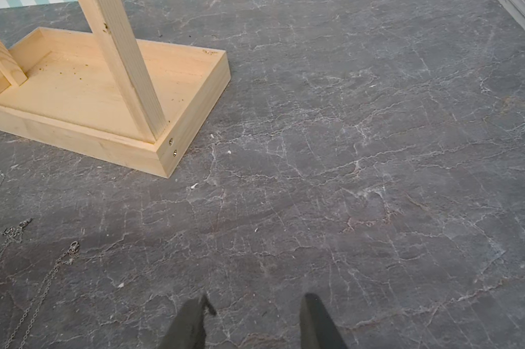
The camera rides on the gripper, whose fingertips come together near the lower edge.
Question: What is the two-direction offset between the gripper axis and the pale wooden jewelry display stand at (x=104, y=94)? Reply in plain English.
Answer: Go 19 centimeters to the left and 7 centimeters down.

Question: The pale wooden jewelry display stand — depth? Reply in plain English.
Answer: It's 43 centimeters away.

